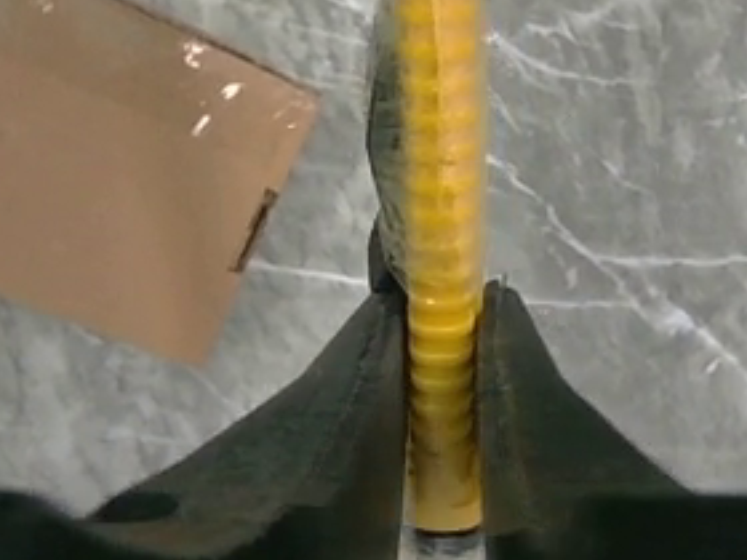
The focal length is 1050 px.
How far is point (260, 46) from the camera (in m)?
0.403
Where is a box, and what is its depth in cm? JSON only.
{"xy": [94, 166], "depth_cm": 33.1}
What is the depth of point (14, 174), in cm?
32.4
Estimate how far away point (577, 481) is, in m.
0.081
